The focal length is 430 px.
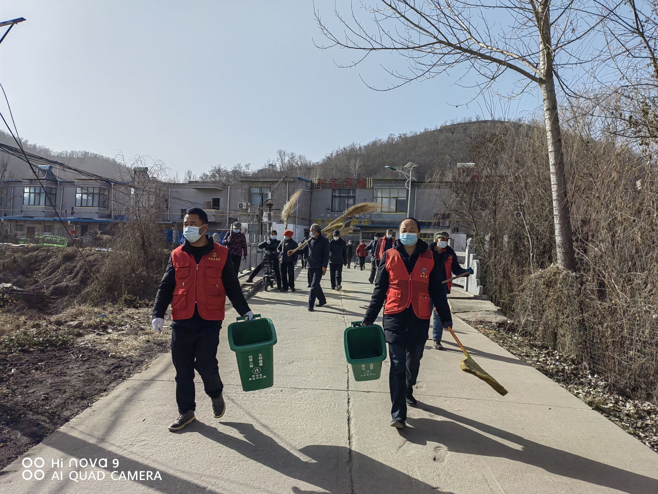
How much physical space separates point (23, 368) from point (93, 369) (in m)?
0.74

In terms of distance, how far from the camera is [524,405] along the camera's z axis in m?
4.48

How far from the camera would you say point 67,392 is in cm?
421

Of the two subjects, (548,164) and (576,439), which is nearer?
(576,439)

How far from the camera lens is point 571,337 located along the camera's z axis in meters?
6.32

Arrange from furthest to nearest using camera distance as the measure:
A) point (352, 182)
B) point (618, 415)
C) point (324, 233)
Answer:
point (352, 182)
point (324, 233)
point (618, 415)

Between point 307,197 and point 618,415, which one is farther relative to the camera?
point 307,197

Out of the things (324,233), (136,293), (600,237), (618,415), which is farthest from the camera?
(324,233)

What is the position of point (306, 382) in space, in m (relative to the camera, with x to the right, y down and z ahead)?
(-0.25, 1.51, 4.80)

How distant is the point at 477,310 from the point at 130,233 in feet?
38.8

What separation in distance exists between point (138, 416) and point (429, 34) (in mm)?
6767

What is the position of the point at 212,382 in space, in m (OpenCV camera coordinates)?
(-0.98, 1.13, 3.60)

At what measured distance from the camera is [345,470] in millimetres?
3021

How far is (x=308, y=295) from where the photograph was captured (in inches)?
459

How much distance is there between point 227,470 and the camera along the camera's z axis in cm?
295

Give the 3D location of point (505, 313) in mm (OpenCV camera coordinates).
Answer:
(4049, 1528, 9852)

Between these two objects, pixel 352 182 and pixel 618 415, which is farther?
pixel 352 182

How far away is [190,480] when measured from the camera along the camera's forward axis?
2.80 meters

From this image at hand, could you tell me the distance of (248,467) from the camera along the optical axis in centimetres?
300

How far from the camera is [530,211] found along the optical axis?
9211mm

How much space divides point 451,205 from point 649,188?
1030cm

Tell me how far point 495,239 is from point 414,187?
33.7 m

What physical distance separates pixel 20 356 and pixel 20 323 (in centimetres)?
400
